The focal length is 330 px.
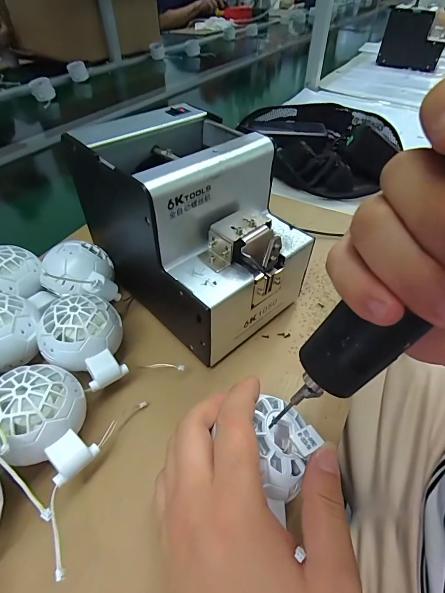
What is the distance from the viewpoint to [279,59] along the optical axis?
2174 mm

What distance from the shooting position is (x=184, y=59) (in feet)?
4.029

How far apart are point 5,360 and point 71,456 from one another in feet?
0.336

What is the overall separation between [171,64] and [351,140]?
1037 mm

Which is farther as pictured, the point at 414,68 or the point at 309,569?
the point at 414,68

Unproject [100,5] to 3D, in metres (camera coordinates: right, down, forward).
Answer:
(-0.378, -0.907, 1.017)

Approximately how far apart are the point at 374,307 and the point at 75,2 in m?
1.395

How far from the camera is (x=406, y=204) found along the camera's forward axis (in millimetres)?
118

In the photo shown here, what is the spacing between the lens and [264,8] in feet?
5.904

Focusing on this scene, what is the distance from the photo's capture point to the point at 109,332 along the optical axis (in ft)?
0.846

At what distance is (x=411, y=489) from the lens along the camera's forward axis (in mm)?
337

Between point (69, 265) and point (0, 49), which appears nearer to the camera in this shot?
point (69, 265)

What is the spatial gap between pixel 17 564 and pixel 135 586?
0.073 metres

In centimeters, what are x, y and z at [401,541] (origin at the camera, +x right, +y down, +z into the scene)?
(17.7, 24.2, 32.2)

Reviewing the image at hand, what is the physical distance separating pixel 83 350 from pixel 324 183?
430 millimetres

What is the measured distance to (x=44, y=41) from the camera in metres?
1.121

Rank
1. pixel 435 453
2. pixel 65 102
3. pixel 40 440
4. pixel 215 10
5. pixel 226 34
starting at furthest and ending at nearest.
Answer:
pixel 215 10 > pixel 226 34 > pixel 65 102 > pixel 435 453 > pixel 40 440

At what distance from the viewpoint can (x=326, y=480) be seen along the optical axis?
0.564ft

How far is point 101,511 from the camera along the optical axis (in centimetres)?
20.9

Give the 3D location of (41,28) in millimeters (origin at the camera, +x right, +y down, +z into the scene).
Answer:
(-607, -899, 1094)

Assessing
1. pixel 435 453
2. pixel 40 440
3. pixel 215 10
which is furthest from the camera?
pixel 215 10

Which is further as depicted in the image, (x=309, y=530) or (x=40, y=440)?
(x=40, y=440)

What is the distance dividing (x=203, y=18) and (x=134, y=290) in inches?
79.82
